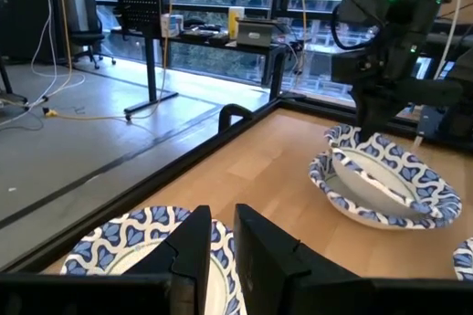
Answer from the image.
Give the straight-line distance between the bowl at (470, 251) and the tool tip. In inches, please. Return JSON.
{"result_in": 13}
